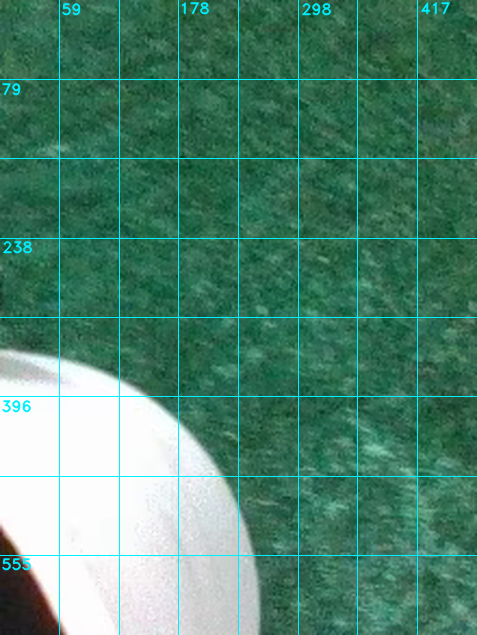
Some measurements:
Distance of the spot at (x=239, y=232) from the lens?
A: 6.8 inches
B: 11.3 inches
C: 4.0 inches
B

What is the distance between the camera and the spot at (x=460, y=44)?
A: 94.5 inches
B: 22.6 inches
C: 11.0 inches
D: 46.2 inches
C

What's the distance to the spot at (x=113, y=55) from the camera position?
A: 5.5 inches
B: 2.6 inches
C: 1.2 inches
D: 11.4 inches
D

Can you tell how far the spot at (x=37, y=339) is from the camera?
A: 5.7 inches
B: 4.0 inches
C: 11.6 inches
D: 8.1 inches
C

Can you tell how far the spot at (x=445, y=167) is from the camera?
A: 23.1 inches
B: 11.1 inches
B

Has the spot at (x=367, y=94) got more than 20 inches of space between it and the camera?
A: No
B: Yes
A

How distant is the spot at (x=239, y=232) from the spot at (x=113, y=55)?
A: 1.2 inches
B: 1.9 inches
B

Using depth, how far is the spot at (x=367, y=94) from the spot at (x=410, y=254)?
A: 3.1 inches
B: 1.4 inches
B

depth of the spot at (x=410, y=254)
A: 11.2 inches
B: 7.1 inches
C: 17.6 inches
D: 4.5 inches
A

